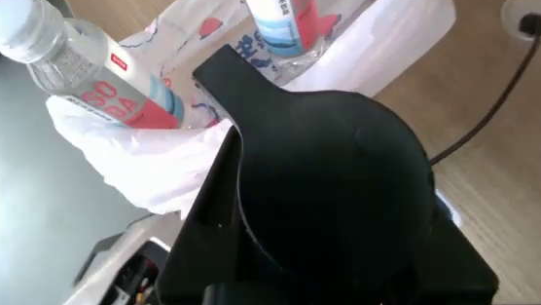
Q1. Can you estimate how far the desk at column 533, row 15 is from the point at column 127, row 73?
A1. Just about 34.3 centimetres.

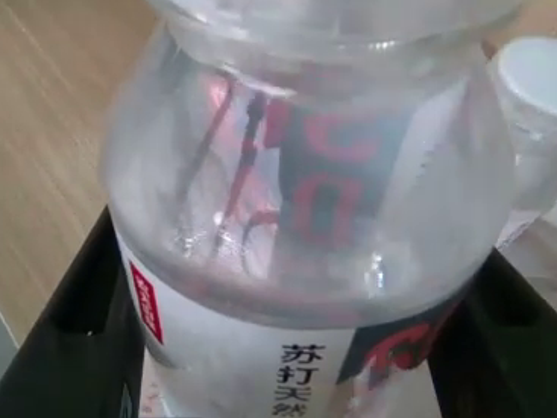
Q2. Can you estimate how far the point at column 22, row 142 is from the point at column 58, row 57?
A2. Just about 9.2 centimetres.

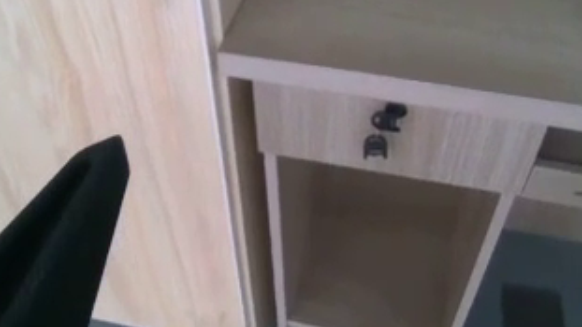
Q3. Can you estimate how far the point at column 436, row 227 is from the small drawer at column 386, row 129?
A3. Just about 50.8 centimetres.

